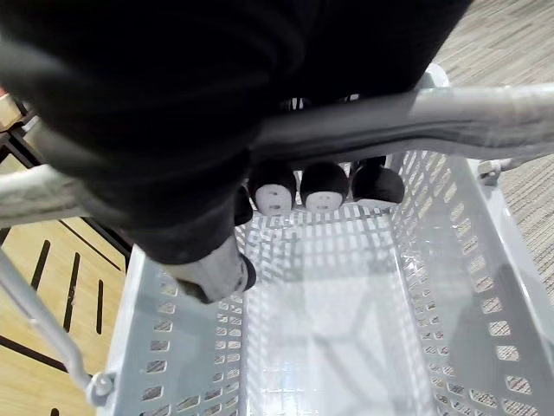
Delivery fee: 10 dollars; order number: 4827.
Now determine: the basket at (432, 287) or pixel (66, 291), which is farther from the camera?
Looks like pixel (66, 291).
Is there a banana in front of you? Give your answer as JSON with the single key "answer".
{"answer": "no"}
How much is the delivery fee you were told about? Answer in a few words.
10 dollars
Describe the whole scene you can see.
A black robotic hand with dark, rounded fingertips reaches over a pale plastic container with many small holes in its sides. A light-coloured bar crosses the view under the hand. There is a yellowish slatted wooden surface at the left and a grey, streaky floor at the upper right.
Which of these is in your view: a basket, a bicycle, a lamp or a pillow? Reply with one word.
Basket
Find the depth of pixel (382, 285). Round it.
Estimated at 33cm.
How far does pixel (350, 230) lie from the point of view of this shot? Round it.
I'd say 37cm.
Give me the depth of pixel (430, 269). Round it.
Around 24cm.
